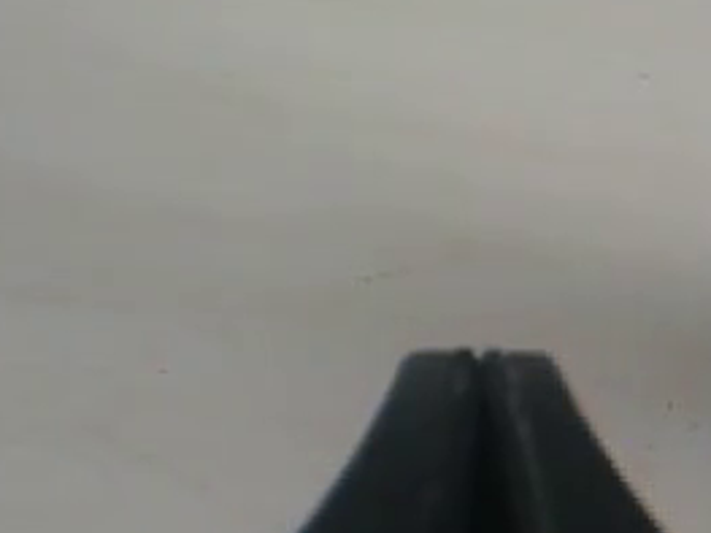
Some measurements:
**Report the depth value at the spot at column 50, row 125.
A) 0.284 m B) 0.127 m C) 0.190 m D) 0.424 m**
D

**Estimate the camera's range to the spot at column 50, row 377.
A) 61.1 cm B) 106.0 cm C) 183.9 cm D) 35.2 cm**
D

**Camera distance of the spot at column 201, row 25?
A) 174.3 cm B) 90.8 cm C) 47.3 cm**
C

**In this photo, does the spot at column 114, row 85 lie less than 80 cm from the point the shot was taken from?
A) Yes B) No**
A

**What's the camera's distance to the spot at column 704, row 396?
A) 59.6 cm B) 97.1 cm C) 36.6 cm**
C

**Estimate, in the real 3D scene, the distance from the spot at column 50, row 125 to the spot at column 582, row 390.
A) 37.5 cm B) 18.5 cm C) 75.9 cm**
B

